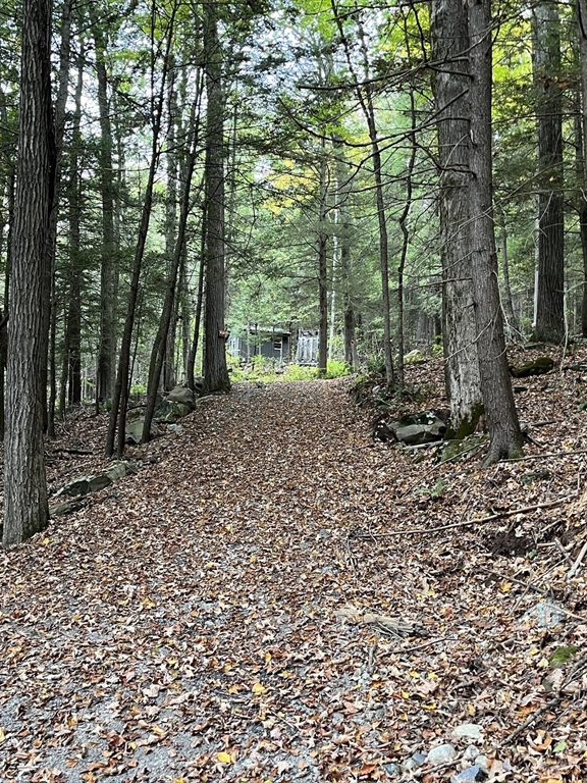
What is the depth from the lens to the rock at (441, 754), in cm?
337.1
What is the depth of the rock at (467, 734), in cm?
350.6
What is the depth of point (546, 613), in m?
4.430
